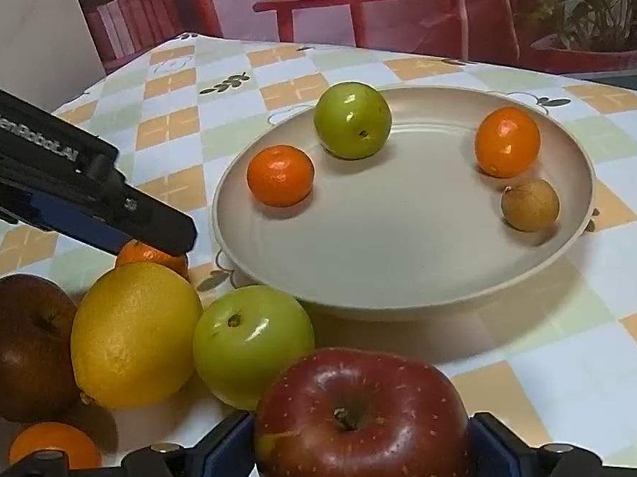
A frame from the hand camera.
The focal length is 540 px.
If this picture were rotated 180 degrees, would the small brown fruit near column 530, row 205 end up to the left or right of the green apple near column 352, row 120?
left
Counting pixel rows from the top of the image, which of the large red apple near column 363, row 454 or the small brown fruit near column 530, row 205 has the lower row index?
the small brown fruit
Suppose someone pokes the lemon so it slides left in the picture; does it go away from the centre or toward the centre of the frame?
away from the centre
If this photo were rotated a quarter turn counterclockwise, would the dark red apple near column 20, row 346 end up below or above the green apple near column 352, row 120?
below
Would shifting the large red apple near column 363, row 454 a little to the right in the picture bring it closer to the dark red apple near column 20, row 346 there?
no
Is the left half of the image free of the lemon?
no
